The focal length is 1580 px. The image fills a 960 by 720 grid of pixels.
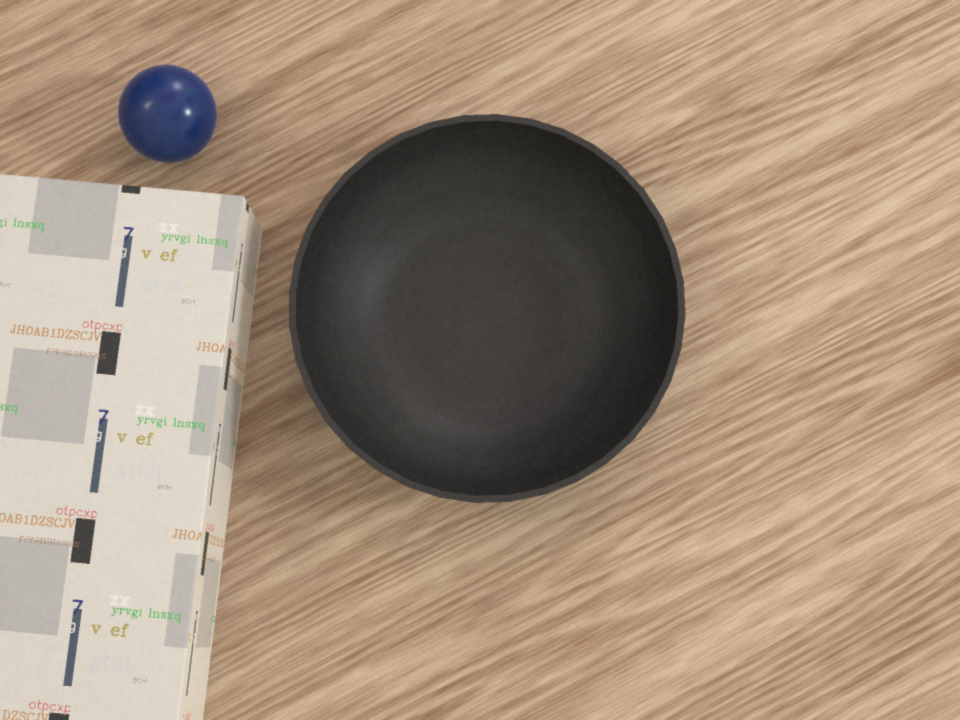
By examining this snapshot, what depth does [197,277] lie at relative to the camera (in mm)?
666

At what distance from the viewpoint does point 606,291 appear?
712mm

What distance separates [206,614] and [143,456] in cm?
7.6

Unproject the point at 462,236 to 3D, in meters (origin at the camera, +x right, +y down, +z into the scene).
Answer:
(-0.008, -0.056, 0.723)

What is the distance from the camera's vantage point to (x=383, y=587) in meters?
0.701

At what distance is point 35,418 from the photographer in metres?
0.657

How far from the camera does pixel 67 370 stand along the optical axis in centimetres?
66.0

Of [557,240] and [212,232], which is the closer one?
[212,232]

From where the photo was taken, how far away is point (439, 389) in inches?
28.02

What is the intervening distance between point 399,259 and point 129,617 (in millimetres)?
199

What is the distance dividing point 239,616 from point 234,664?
0.82 inches

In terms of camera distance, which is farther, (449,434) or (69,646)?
(449,434)

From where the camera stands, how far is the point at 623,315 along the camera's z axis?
2.316 feet

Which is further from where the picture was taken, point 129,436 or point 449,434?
point 449,434

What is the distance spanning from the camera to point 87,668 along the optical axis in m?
0.639

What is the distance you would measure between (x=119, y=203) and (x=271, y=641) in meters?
0.201

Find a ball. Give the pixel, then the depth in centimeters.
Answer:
(167, 113), 69.5 centimeters

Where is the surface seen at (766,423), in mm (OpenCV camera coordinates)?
(129, 29, 712)
